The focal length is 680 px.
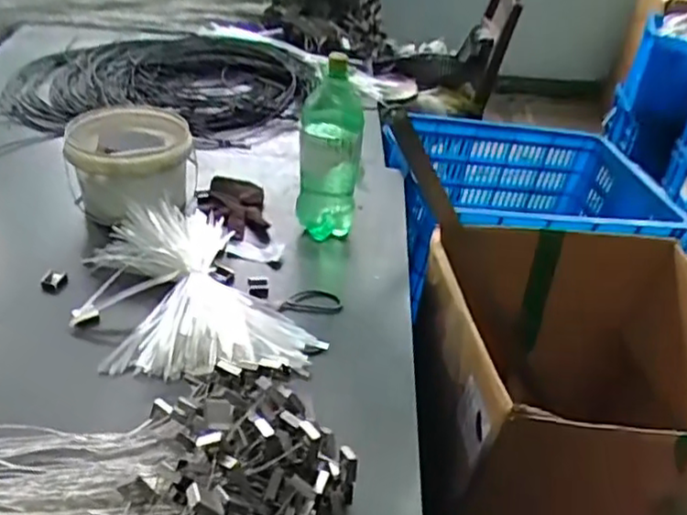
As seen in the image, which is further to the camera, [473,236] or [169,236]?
[473,236]

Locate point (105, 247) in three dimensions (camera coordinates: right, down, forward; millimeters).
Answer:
(-416, -17, 1198)

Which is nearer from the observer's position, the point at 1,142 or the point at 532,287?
the point at 532,287

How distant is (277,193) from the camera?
1.49m

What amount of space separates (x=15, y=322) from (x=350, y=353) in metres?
0.51

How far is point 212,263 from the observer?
115.7cm

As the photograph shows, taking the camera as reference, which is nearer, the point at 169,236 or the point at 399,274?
the point at 169,236

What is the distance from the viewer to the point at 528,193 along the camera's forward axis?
2067 mm

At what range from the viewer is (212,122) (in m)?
1.76

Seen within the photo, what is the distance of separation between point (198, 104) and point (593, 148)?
1.12 meters

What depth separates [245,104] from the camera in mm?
1839

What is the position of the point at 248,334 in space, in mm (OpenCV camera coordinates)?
(-139, 113, 1002)

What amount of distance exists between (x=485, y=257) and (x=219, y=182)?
60.2 centimetres

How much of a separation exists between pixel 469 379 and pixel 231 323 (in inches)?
15.04

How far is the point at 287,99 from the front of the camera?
1.91 meters

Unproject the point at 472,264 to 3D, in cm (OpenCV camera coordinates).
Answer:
(28.6, 1.5, 152.0)

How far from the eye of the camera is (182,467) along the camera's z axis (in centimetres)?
67.6

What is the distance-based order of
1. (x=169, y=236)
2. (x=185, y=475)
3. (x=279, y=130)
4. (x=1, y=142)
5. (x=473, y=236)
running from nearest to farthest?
(x=185, y=475), (x=169, y=236), (x=473, y=236), (x=1, y=142), (x=279, y=130)

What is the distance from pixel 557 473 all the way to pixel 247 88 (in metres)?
1.39

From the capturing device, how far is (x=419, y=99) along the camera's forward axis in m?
2.51

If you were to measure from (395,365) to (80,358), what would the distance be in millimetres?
479

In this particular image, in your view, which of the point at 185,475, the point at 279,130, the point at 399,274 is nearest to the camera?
the point at 185,475

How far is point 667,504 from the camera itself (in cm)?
101.6
